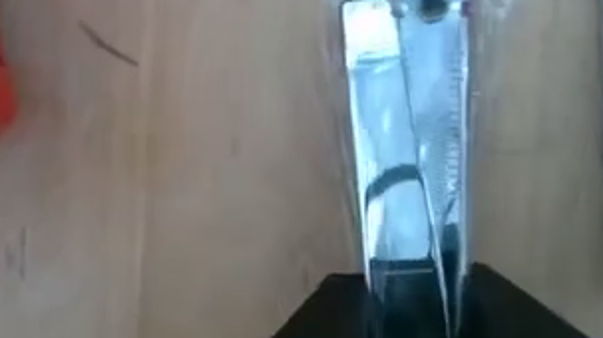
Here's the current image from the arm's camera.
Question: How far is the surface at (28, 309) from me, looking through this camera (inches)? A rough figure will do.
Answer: about 5 in

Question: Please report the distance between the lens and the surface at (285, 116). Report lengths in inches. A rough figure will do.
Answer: about 5 in

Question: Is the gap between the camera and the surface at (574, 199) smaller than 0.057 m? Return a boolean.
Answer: false

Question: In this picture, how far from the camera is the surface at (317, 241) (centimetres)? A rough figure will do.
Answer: about 11 cm

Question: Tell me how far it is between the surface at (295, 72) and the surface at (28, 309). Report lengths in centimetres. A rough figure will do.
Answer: about 6 cm

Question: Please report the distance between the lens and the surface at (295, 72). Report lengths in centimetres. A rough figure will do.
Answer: about 12 cm

